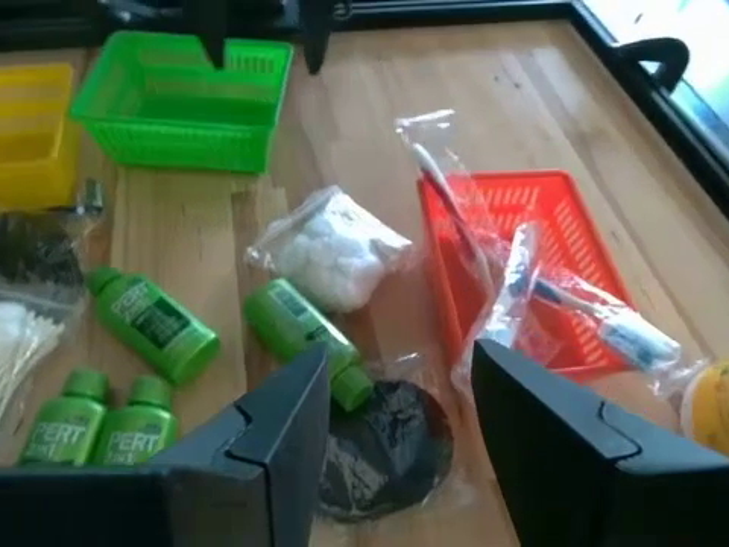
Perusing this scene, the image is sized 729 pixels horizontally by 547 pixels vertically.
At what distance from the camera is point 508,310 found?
26.8 centimetres

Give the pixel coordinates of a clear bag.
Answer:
[380, 430]

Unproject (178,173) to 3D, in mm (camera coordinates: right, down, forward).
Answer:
(-151, -81, 396)

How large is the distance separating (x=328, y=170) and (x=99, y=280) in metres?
0.194

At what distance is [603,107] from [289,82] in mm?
313

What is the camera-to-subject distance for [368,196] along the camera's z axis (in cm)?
39.8

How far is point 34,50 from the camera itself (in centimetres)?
47.2

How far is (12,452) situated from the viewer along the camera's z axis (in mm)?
268

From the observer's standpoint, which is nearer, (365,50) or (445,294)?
(445,294)

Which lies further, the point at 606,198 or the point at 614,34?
the point at 614,34

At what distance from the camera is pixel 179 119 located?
43.0cm

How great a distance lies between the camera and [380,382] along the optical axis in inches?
11.84

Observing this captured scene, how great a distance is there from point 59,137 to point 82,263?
0.088m

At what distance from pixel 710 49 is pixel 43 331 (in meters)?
2.751

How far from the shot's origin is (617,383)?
32.0 cm

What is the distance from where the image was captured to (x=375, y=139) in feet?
1.437

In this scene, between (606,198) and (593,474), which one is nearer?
(593,474)

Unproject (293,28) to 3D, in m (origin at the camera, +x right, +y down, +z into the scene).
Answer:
(-0.073, -0.253, 0.503)
